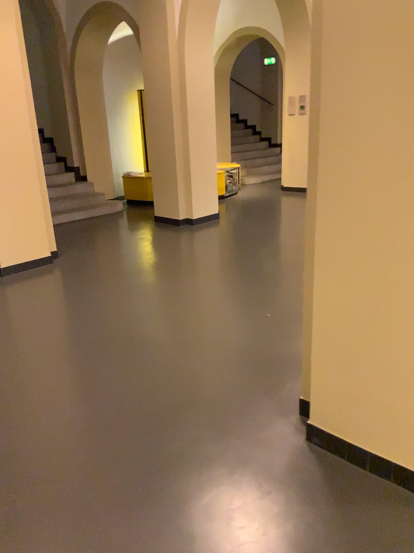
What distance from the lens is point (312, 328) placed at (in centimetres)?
205

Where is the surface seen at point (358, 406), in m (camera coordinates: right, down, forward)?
(0.61, 0.54, 1.83)

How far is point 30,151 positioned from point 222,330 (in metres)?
2.76

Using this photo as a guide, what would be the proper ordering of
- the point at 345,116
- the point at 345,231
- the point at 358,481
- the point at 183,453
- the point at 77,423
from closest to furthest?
the point at 345,116 → the point at 345,231 → the point at 358,481 → the point at 183,453 → the point at 77,423

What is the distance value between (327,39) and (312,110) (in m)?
0.27

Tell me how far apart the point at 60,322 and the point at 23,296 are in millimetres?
767

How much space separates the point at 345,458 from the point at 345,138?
4.24 ft

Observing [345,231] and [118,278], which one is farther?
[118,278]

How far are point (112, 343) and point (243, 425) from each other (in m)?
1.22

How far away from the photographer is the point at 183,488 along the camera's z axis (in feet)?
5.97

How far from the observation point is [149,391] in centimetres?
251

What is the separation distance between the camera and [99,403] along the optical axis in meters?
2.39

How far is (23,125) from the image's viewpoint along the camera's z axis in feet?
14.4

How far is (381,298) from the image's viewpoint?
1.64m

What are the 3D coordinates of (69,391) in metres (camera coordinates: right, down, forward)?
(-0.76, 0.66, 2.52)

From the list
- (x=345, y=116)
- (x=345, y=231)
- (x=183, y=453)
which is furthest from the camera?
(x=183, y=453)

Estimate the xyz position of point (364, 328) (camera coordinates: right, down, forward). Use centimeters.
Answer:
(60, 22, 172)

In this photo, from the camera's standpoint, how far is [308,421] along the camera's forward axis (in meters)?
2.05

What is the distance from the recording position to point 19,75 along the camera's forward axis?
14.4 ft

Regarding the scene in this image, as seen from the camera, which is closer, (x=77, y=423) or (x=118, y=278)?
(x=77, y=423)

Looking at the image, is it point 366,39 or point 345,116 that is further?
point 345,116

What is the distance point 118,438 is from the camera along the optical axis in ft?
6.97

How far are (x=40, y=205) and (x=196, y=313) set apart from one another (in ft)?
7.51
